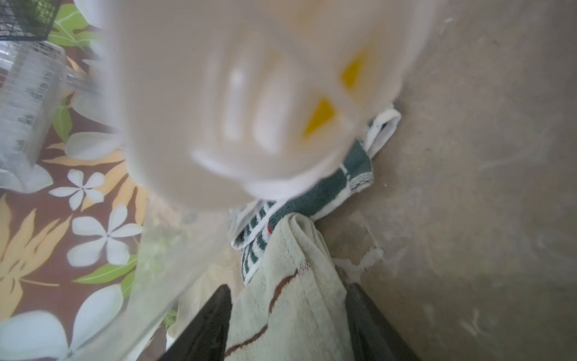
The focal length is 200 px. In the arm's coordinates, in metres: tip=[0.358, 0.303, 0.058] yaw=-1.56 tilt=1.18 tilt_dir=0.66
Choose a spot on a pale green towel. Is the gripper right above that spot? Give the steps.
Pale green towel: pixel (290, 256)
Going straight down, the gripper lands at: (314, 293)
Offset right in the image ≈ -0.017 m
Offset up in the image ≈ 0.017 m
Image right, in the arm's axes = (cos(yaw), sin(yaw)) = (cos(-1.56), sin(-1.56)) = (0.011, -1.000)
Image up, in the arm's axes = (-sin(yaw), cos(yaw)) = (1.000, 0.011)
Move = offset right × image right + offset up × image up = -0.017 × (0.011, -1.000) + 0.017 × (1.000, 0.011) = (0.017, 0.017) m
Target = tip + move = (0.358, 0.303) + (0.017, 0.017) = (0.375, 0.320) m
Distance to move = √(0.017² + 0.017²) = 0.024 m
Lined up (within 0.02 m)? 0.024 ≥ 0.02, so no
